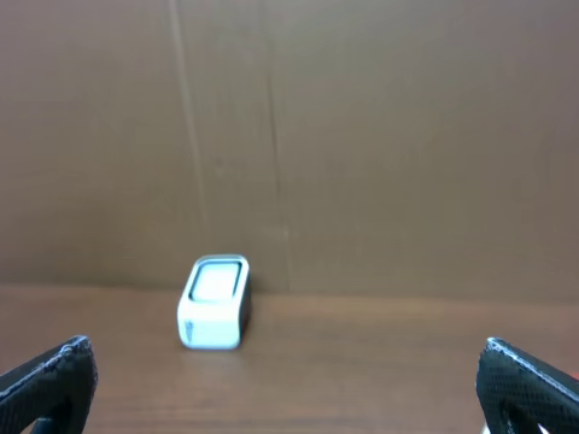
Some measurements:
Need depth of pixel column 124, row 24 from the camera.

0.61 metres.

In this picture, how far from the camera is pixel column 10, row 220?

0.81 metres.

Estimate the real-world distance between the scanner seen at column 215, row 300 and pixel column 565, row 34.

0.58 metres.

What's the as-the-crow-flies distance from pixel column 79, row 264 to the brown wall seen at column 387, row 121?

0.67 metres.

